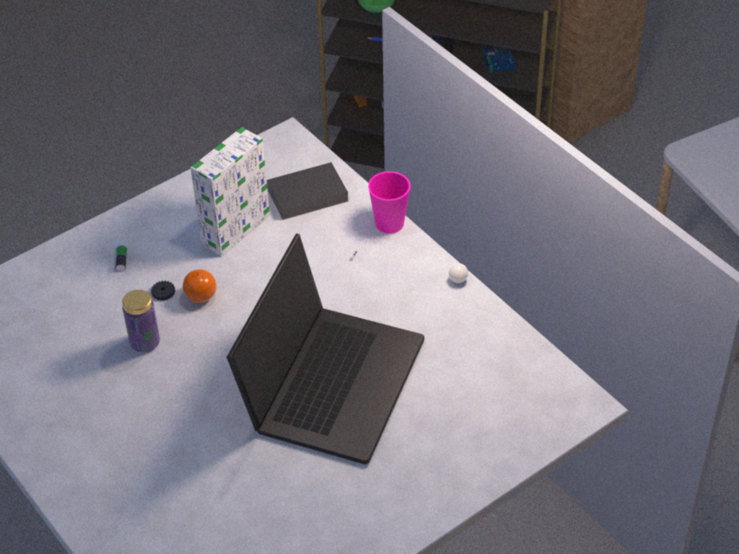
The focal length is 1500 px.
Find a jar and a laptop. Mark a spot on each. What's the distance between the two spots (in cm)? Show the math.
Jar: pixel (141, 320), depth ≈ 287.2 cm
Laptop: pixel (318, 366), depth ≈ 289.3 cm
Difference across the image ≈ 35.0 cm
Depth difference = 289.3 − 287.2 = 2.1 cm
Straight-line distance = √(difference across the image² + depth difference²) = √(35.0² + 2.1²) = 35.1 cm
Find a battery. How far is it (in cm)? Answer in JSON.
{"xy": [121, 256], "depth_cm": 309.6}
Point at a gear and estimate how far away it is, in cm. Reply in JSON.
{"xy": [163, 290], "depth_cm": 305.6}
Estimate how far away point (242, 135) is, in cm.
304.5
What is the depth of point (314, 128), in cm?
476.5
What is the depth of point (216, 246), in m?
3.107
